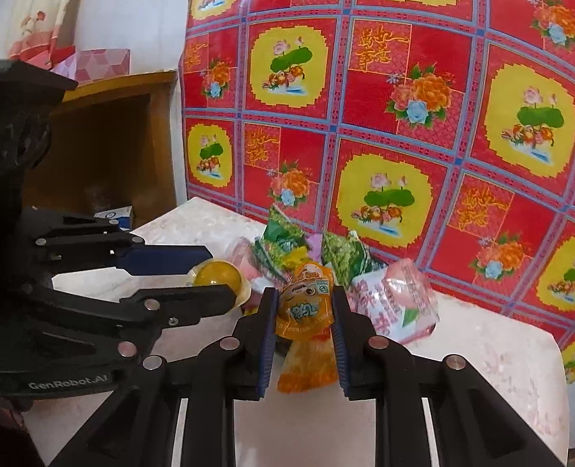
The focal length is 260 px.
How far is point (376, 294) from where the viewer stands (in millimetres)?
200

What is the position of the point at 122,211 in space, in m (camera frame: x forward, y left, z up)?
(0.574, 0.435, 0.053)

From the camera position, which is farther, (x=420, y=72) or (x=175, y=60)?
(x=175, y=60)

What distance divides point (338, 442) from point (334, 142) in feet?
0.99

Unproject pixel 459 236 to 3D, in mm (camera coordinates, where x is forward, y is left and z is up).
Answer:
(250, -199, -4)

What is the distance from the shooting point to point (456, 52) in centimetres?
16.5

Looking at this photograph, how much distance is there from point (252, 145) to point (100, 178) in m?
0.56

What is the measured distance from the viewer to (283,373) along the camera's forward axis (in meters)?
0.16

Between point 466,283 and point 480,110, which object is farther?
point 466,283

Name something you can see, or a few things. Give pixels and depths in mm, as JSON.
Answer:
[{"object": "wooden cabinet", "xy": [117, 135], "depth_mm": 497}, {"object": "yellow cup", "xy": [218, 275], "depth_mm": 141}, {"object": "orange jelly cup", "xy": [305, 307], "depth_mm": 101}]

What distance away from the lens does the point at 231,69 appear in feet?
1.03

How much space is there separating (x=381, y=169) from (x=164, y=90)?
0.41 m

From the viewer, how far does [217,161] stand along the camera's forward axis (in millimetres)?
411

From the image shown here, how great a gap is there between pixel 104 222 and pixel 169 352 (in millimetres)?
126

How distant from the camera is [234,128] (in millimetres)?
360

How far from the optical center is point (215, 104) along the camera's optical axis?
359 mm

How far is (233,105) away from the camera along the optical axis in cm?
34.2
